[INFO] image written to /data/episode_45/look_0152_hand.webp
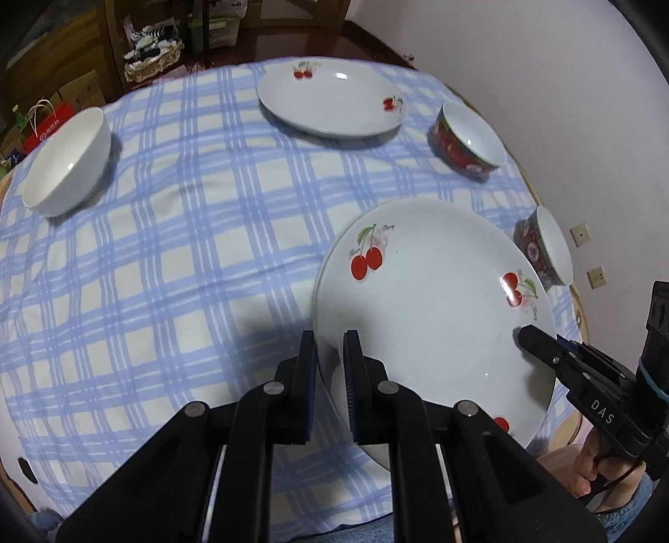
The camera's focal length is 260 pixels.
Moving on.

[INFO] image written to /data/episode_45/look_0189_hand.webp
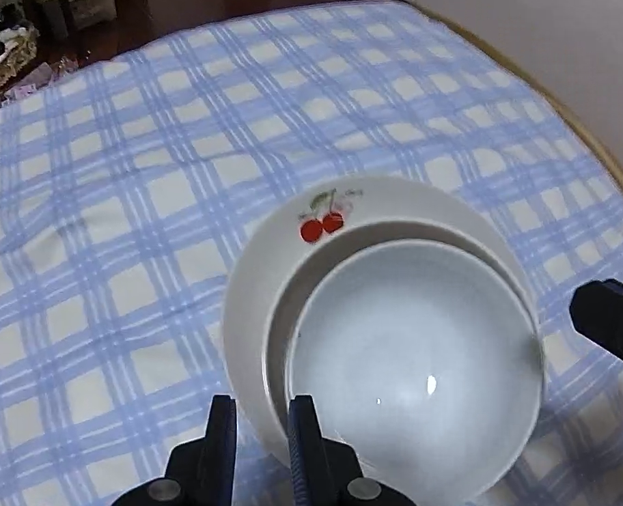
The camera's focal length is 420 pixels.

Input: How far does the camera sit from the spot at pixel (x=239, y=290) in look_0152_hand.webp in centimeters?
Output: 18.9 centimetres
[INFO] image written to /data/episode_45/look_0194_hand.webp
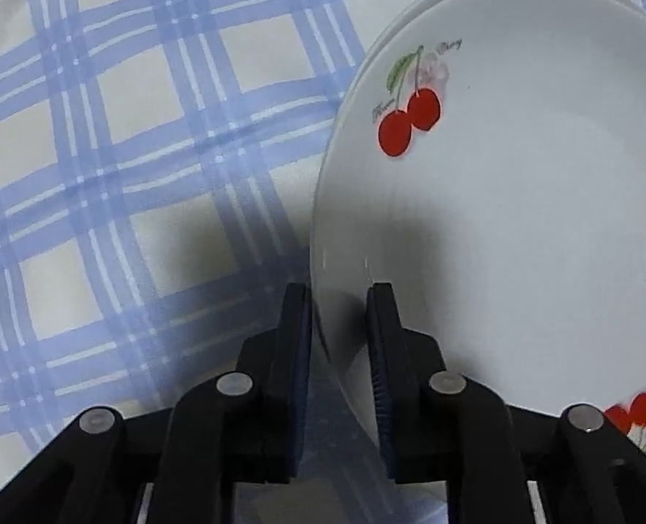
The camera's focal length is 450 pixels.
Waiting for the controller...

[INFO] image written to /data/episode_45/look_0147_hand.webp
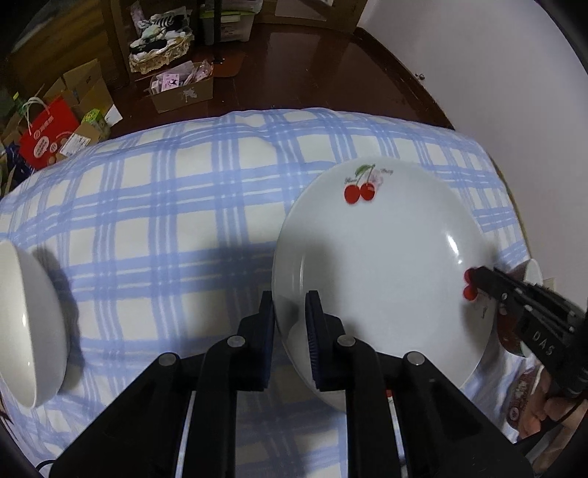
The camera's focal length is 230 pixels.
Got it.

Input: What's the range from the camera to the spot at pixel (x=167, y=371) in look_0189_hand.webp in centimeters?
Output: 23.2 centimetres
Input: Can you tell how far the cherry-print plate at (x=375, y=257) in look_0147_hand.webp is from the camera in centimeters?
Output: 16.2 centimetres
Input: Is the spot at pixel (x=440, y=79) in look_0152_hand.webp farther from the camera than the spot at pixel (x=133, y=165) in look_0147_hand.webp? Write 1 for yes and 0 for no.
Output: 1
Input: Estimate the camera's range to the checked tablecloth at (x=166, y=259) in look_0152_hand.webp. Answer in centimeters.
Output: 18.1 centimetres
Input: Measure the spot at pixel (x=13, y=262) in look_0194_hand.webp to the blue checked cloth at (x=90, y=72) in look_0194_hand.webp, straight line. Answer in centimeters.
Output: 7.5 centimetres
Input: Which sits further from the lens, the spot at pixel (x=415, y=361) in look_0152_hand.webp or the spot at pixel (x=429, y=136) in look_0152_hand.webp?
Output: The spot at pixel (x=429, y=136) in look_0152_hand.webp
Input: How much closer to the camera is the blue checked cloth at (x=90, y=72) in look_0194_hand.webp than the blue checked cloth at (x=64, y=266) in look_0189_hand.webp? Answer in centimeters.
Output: 11.8 centimetres
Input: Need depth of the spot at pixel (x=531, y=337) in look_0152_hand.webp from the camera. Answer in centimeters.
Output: 14.5 centimetres
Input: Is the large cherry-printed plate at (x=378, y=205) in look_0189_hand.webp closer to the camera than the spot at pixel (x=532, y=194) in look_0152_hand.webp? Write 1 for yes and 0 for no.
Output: 1
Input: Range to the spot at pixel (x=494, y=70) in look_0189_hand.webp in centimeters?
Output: 45.2 centimetres
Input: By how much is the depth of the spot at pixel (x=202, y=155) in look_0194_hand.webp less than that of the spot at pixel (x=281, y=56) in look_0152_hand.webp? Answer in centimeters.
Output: 87.4 centimetres
